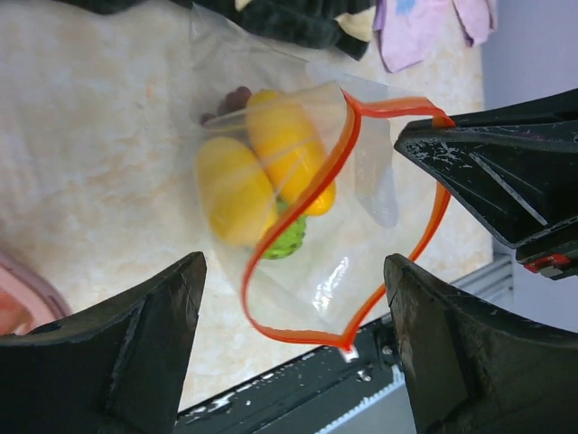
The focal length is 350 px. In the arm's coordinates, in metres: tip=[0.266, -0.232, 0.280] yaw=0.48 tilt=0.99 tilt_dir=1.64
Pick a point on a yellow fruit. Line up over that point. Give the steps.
Yellow fruit: pixel (239, 210)
Going straight down, the gripper lands at: (171, 236)
Error right in the image ≈ 0.032 m
Error up in the image ≈ 0.026 m
Image right, in the arm's axes = (cos(yaw), sin(yaw)) = (cos(0.48), sin(0.48)) = (0.887, 0.462)
Image up, in the arm's axes = (-sin(yaw), cos(yaw)) = (-0.462, 0.887)
Move = error right × image right + error up × image up = 0.032 × (0.887, 0.462) + 0.026 × (-0.462, 0.887) = (0.016, 0.038) m
Target = tip + move = (0.266, -0.232) + (0.016, 0.038) = (0.282, -0.194) m
Length of the move = √(0.016² + 0.038²) = 0.041 m
Lined up to begin with (within 0.02 m)? 0.041 ≥ 0.02, so no
